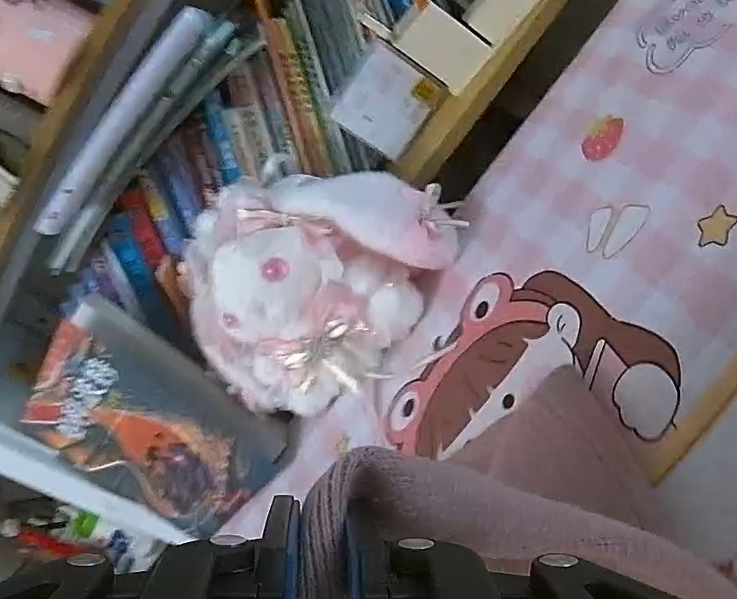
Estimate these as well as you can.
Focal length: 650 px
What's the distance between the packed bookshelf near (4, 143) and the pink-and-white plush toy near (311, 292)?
Approx. 0.308 m.
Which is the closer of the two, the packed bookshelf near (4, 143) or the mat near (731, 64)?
The mat.
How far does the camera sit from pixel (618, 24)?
Approx. 0.459 m.
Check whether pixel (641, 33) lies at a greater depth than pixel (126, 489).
Nope.
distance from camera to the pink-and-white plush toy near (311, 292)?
Approx. 0.476 m.
